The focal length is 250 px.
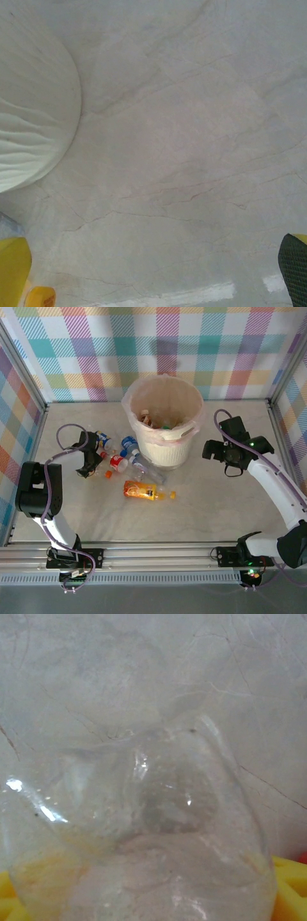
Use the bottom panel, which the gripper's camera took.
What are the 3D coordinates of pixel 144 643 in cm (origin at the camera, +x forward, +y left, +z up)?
(9.5, 0.3, 4.7)

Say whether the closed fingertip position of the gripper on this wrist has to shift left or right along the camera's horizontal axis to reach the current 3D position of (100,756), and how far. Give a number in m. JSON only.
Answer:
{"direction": "left", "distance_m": 0.024}

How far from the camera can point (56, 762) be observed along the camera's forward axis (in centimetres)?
9.2

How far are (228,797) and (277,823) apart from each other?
0.096 feet

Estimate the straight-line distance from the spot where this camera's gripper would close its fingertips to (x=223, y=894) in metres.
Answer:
0.039

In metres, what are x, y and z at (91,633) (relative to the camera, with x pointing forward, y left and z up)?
(0.092, 0.023, 0.049)

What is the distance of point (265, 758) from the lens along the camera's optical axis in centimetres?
10.6

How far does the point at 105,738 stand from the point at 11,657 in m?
0.042

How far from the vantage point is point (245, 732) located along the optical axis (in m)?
0.104

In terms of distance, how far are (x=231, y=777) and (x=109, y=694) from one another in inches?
2.28

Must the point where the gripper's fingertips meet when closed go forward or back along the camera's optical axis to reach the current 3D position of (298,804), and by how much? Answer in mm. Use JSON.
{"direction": "forward", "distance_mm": 17}

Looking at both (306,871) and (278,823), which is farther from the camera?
(278,823)

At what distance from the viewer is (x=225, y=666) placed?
0.331 feet

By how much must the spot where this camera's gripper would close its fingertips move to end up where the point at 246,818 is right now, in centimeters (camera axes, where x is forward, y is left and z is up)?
(0.9, -3.4, 1.4)

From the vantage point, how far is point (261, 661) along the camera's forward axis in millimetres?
103

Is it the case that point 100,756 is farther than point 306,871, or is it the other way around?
point 100,756

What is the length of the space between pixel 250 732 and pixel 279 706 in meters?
0.018

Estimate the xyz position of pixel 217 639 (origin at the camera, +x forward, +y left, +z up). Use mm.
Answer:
(100, -26, 52)

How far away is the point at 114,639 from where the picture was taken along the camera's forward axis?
9.3 centimetres

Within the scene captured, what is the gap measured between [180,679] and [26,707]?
58 millimetres

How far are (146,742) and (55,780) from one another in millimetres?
36

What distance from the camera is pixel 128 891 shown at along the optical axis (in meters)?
0.054

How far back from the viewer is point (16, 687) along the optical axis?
0.088 meters

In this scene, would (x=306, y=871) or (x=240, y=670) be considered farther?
(x=240, y=670)

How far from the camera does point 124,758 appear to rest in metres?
0.092
